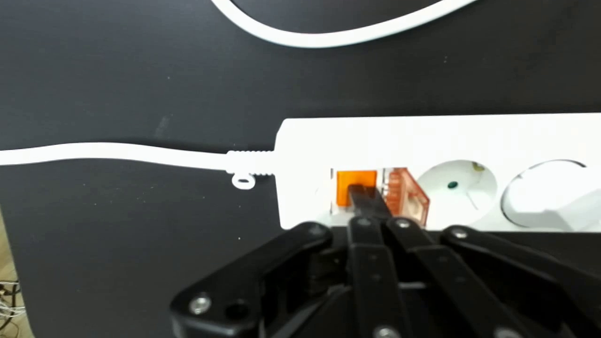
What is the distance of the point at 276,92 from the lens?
192 millimetres

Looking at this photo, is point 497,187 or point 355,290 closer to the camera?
point 355,290

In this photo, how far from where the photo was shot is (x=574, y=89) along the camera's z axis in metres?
0.181

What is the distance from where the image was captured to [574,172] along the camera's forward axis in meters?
0.165

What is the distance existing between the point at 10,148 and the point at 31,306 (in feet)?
0.460

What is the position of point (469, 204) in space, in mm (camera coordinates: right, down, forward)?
(88, 18, 181)

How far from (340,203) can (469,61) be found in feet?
0.326

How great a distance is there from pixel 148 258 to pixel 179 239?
0.031 m

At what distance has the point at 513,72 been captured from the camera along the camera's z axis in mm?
179

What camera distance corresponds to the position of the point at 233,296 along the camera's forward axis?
0.089 metres

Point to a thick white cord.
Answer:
[117,150]

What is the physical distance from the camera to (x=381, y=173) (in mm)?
172

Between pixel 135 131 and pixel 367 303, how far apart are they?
0.181 metres

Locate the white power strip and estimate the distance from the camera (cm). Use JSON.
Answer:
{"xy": [422, 141], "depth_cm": 16.7}

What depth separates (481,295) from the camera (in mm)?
83

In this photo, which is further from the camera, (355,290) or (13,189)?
(13,189)

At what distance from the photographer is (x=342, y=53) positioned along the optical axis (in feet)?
0.596

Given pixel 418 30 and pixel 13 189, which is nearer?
pixel 418 30

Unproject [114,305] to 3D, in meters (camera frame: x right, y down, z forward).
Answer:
(-0.146, 0.106, 0.269)
